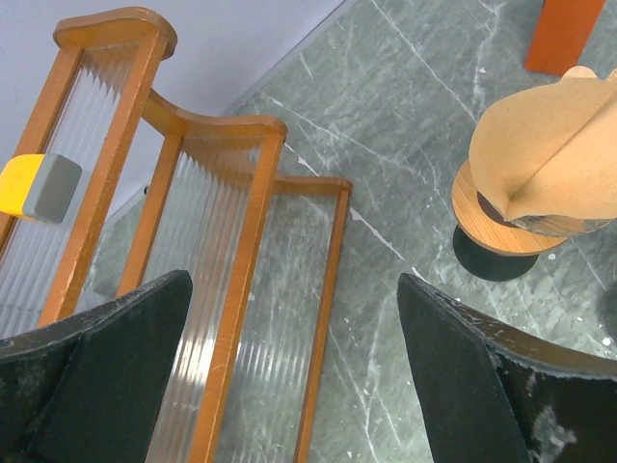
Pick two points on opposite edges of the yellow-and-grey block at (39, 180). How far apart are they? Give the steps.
Actual span ≈ 4.3 cm
Opposite edges: (32, 218), (44, 155)
Apparent span = √((44 - 32)² + (218 - 155)²) = 64 px
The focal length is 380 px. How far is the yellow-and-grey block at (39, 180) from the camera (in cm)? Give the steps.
Depth = focal length × actual span / apparent span = 380 × 4.3 / 64 = 25.5 cm
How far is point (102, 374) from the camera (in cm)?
9.5
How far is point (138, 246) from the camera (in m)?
0.39
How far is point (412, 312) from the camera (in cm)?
13.3
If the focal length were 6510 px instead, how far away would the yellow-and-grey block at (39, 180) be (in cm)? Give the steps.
Depth = focal length × actual span / apparent span = 6510 × 4.3 / 64 = 437.4 cm
